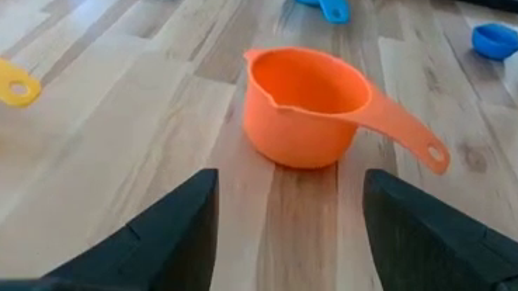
Would a straight-line move of 50 cm from the gripper's fingertips be enough to reach the orange cup near (313, 99)? Write 1 for yes and 0 for no. 1
Picture the camera frozen in place: which way must the handle near (385, 117) move to reach the horizontal centre of the image? left
